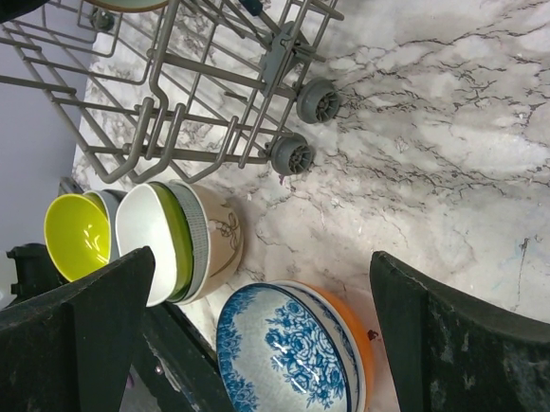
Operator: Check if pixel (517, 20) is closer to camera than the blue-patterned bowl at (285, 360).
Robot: yes
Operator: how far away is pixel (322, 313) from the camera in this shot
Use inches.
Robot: The camera is 8.7 inches from pixel (322, 313).
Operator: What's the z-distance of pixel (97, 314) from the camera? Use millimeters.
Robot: Approximately 103 millimeters.
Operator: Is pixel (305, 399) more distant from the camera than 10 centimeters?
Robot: yes
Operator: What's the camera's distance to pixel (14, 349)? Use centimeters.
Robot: Roughly 7.1 centimeters.
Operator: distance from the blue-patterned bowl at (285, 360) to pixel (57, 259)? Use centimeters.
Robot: 31.9 centimeters or so.
